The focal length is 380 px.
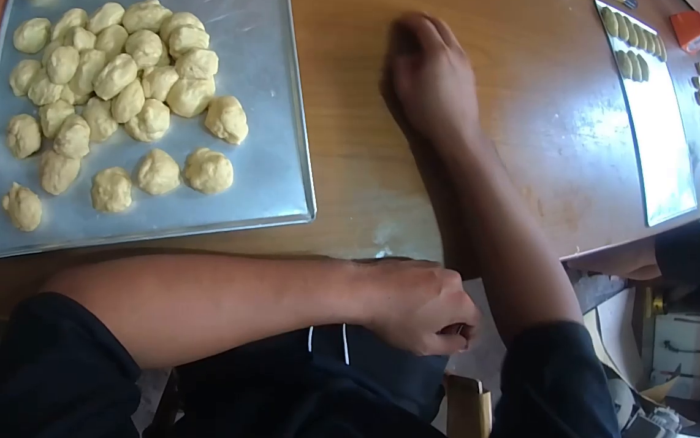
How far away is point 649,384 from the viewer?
1627 mm

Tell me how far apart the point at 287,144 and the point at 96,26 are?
0.22 meters

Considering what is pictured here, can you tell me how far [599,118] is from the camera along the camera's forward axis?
20.26 inches

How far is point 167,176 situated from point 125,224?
0.06 metres

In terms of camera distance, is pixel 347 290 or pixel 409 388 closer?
pixel 347 290

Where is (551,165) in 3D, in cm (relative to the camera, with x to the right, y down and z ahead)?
(27.8, -7.1, 46.2)

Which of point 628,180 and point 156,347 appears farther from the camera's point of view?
point 628,180

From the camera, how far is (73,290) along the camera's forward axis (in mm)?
219

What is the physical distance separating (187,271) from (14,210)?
6.71 inches

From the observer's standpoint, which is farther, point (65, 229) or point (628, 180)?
point (628, 180)

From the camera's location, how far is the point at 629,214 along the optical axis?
0.52m

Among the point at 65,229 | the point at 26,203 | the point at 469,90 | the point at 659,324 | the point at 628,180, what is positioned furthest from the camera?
the point at 659,324

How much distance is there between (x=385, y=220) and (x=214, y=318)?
198mm

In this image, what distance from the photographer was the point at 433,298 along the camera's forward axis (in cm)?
31.0

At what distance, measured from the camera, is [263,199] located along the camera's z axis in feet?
1.03

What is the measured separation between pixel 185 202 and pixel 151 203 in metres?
0.03

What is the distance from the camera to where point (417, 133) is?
14.50 inches

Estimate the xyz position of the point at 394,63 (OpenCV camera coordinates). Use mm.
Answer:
(49, -164, 377)

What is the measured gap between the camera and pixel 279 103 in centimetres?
32.4

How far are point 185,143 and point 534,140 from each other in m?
0.42

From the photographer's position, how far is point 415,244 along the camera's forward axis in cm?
38.9

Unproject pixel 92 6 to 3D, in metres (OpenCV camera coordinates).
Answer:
(-0.255, -0.211, 0.267)

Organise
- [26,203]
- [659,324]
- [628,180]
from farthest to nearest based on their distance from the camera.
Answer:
[659,324]
[628,180]
[26,203]
